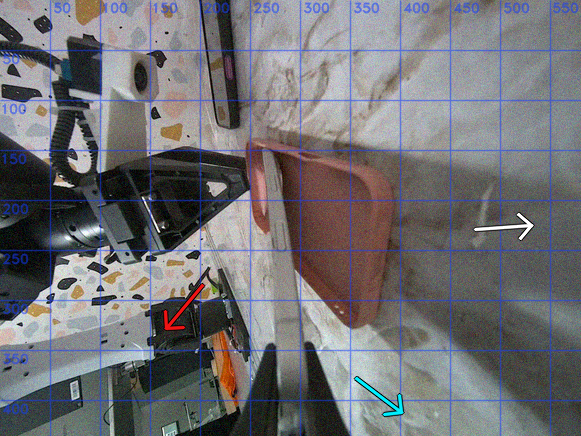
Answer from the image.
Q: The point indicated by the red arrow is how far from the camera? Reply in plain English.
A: 0.428 meters from the camera.
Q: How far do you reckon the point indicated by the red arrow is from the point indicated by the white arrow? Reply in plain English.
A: About 0.494 meters.
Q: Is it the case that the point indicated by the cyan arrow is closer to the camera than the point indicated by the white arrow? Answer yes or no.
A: no
